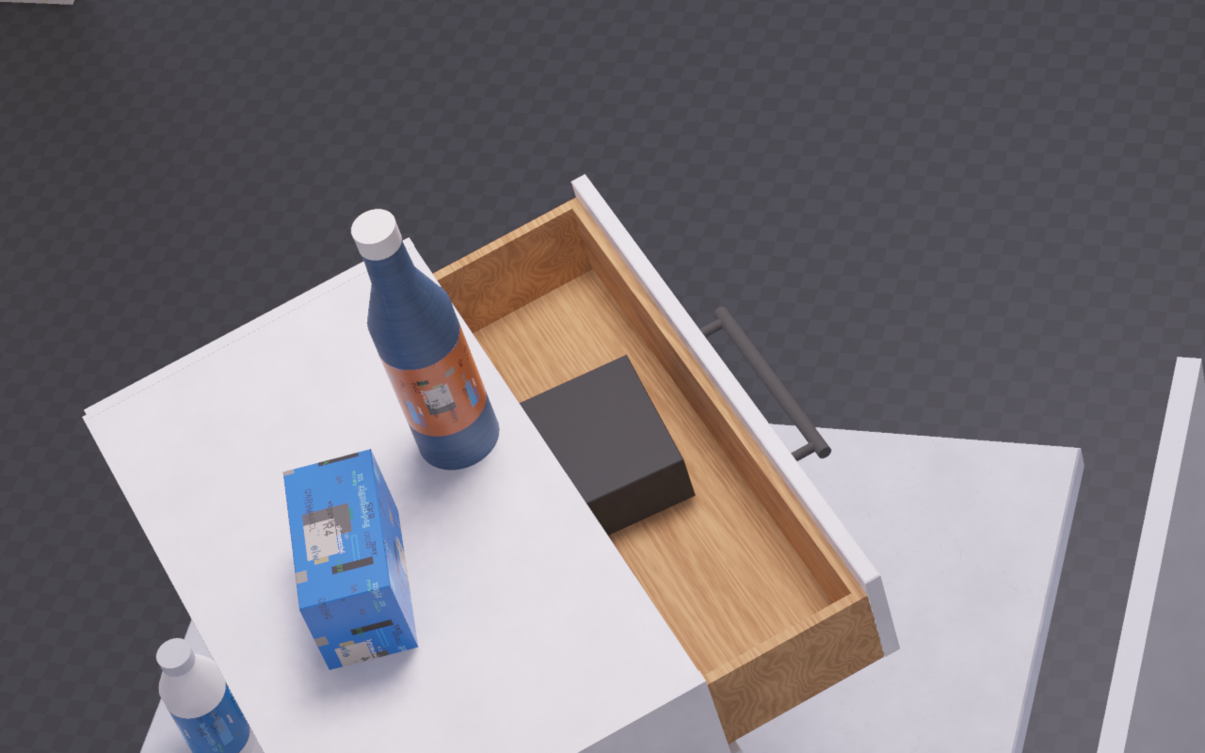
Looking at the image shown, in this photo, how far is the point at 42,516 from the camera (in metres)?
4.336

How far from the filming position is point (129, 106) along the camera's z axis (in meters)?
4.762

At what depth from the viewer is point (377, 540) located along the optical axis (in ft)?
7.682

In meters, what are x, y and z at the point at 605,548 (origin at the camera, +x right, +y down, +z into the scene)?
(0.002, 0.118, 2.390)

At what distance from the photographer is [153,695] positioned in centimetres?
412.5

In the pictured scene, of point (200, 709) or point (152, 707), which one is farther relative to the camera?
point (152, 707)

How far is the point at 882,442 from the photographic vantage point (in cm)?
306.6

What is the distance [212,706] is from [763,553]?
649mm

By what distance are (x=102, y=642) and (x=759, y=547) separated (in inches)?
73.12

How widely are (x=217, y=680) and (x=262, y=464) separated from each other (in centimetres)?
47.7

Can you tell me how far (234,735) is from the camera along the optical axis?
9.759ft

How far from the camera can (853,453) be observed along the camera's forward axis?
3066 millimetres

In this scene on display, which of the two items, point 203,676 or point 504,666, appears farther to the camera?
point 203,676

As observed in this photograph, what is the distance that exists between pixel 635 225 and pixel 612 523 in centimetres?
193.2

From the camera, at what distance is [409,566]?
7.931 feet

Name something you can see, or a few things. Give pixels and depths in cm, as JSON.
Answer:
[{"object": "box", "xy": [349, 559], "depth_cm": 233.7}]

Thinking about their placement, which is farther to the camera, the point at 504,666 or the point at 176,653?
the point at 176,653

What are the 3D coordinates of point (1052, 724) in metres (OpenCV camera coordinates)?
(0.496, 0.383, 3.831)
